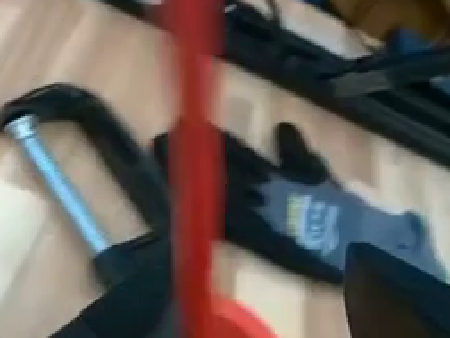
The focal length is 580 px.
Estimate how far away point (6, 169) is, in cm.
35.6
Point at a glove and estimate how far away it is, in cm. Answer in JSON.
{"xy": [297, 219], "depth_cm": 41.6}
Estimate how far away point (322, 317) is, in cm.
39.1
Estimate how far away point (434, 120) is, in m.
0.598
